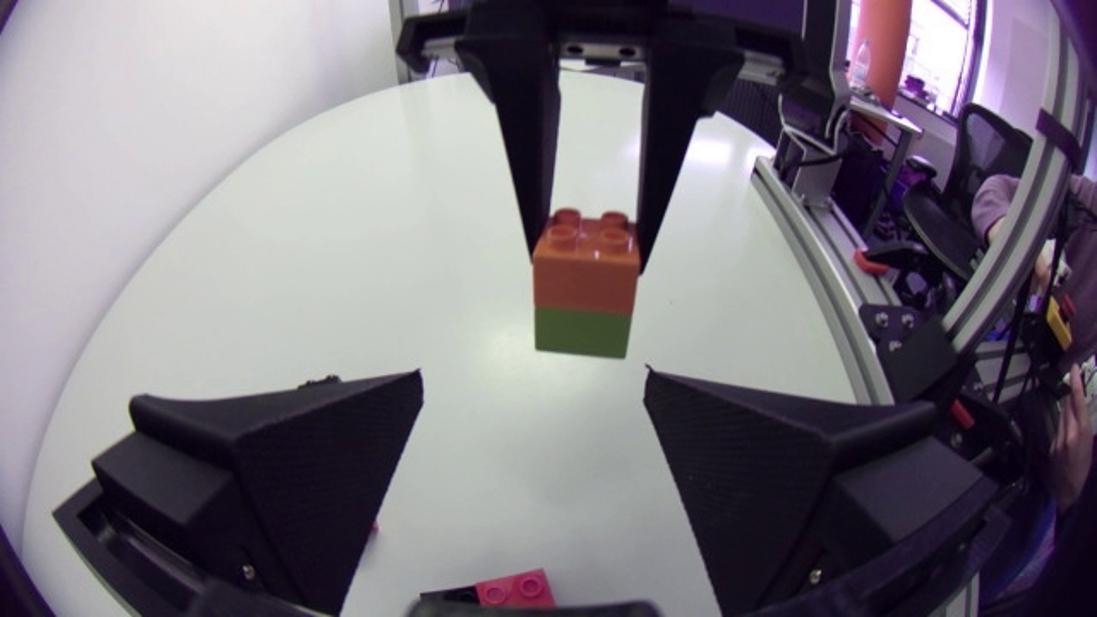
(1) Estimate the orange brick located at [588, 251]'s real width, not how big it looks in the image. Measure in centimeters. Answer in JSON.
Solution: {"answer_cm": 3.0}
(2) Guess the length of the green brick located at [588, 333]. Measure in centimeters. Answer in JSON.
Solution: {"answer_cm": 3.0}
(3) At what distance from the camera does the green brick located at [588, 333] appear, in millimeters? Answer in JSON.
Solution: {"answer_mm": 124}
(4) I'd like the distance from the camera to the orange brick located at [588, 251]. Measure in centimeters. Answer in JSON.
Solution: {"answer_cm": 11.3}
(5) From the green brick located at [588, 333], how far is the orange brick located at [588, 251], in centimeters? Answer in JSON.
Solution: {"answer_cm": 2.8}
